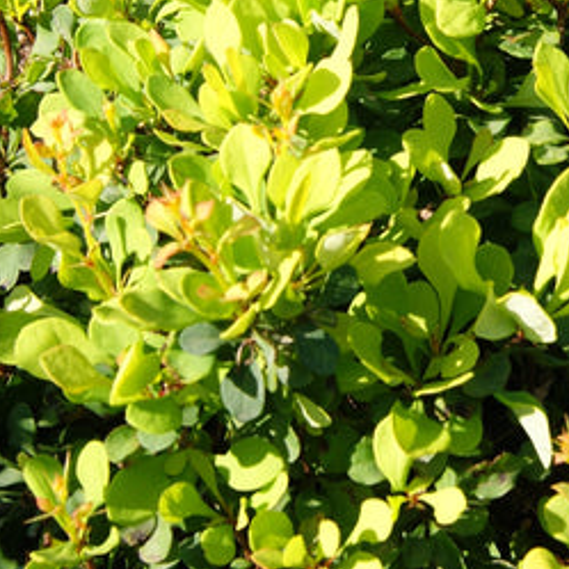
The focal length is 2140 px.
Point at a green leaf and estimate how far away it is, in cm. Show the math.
Pixel: (533, 423)
Edge pixels: (515, 394), (554, 460)
Apparent span = √((554 − 515)² + (460 − 394)²) = 77 px
Real span ≈ 1.8 cm
Depth = focal length × real span / apparent span = 2140 × 1.8 / 77 = 50.0 cm
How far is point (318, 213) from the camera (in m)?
0.485
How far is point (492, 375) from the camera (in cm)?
50.1
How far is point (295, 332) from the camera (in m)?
0.484
